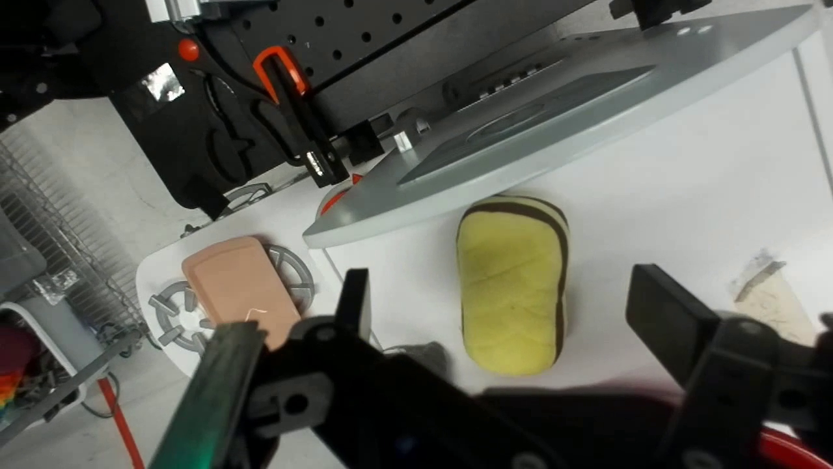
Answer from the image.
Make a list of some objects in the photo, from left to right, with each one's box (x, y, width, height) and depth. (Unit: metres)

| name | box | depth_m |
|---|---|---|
| wire rack | [0, 132, 148, 213] | 1.219 |
| black pegboard | [77, 0, 213, 208] | 0.386 |
| white toy stove | [137, 180, 203, 196] | 0.782 |
| red ball | [178, 38, 22, 24] | 0.370 |
| black pegboard | [232, 0, 239, 88] | 0.346 |
| gray metal panel | [304, 6, 513, 242] | 0.196 |
| gray metal panel | [399, 66, 254, 119] | 0.248 |
| yellow sponge | [457, 195, 112, 180] | 0.205 |

